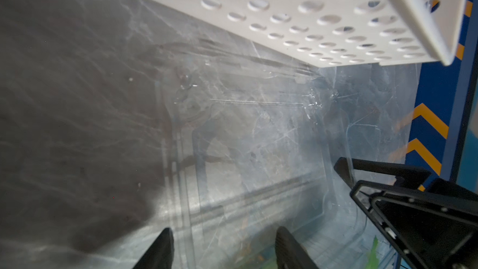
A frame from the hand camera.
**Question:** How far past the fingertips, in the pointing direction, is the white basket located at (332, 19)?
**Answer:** Close to 3.5 centimetres.

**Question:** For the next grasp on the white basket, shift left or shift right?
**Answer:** That's right.

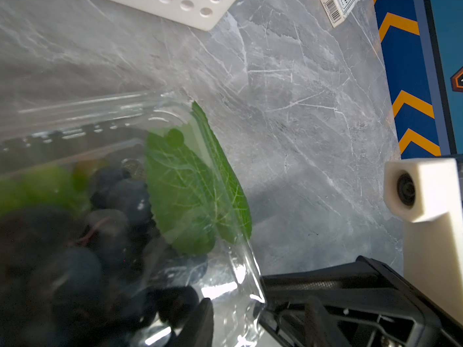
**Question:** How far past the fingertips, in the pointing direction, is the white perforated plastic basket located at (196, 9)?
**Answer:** Close to 13.2 centimetres.

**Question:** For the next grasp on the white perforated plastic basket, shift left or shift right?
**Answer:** That's left.

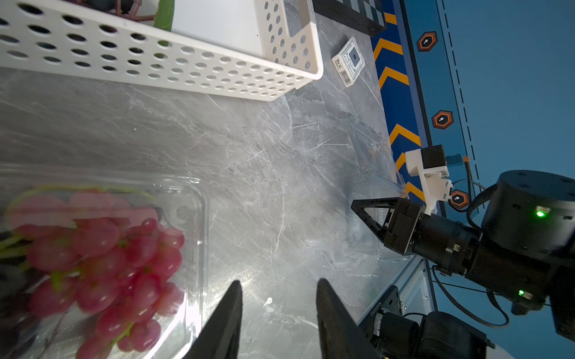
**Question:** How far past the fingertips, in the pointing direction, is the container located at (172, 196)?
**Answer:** Close to 10.0 centimetres.

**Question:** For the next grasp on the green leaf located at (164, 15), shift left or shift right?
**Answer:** That's left.

